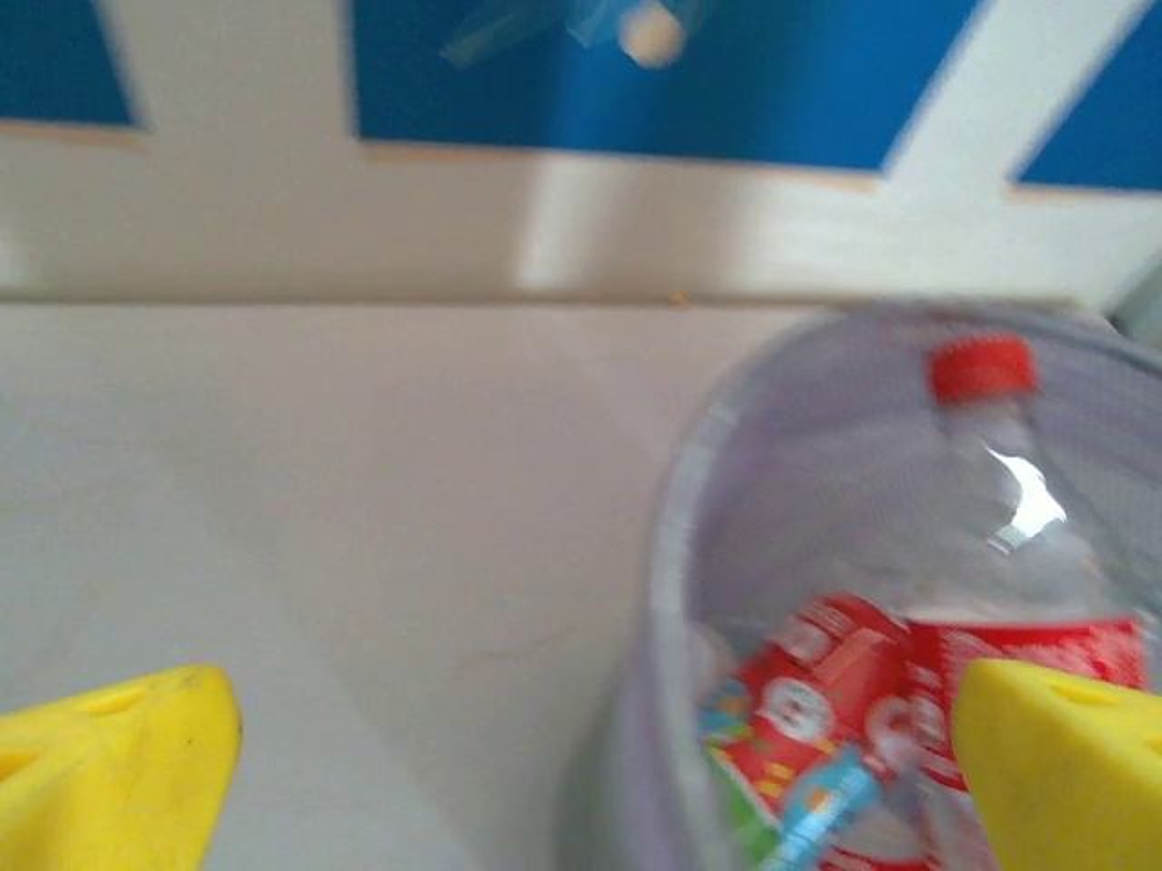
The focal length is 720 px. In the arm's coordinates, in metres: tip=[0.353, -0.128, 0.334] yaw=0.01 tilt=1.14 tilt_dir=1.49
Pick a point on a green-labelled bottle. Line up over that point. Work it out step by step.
Green-labelled bottle: pixel (743, 801)
Going straight down, the gripper lands: below the image
Offset right in the image ~ 0.079 m
Offset up in the image ~ 0.021 m
Image right, in the arm's axes = (cos(yaw), sin(yaw)) = (cos(0.01), sin(0.01)) = (1.000, 0.010)
Image up, in the arm's axes = (-sin(yaw), cos(yaw)) = (-0.010, 1.000)
Move = offset right * image right + offset up * image up = 0.079 * (1.000, 0.010) + 0.021 * (-0.010, 1.000) = (0.079, 0.022) m
Goal = tip + move = (0.353, -0.128) + (0.079, 0.022) = (0.432, -0.106) m
Distance to move = sqrt(0.079**2 + 0.022**2) = 0.082 m
Already lined up (within 0.02 m)? 0.082 >= 0.02, so no
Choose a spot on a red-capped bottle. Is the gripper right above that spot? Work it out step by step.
Red-capped bottle: pixel (1026, 543)
Going straight down, the gripper lands: below the image
Offset right in the image ~ 0.156 m
Offset up in the image ~ 0.083 m
Image right, in the arm's axes = (cos(yaw), sin(yaw)) = (cos(0.01), sin(0.01)) = (1.000, 0.010)
Image up, in the arm's axes = (-sin(yaw), cos(yaw)) = (-0.010, 1.000)
Move = offset right * image right + offset up * image up = 0.156 * (1.000, 0.010) + 0.083 * (-0.010, 1.000) = (0.155, 0.085) m
Goal = tip + move = (0.353, -0.128) + (0.155, 0.085) = (0.508, -0.043) m
Distance to move = sqrt(0.155**2 + 0.085**2) = 0.177 m
Lined up (within 0.02 m)? 0.177 >= 0.02, so no
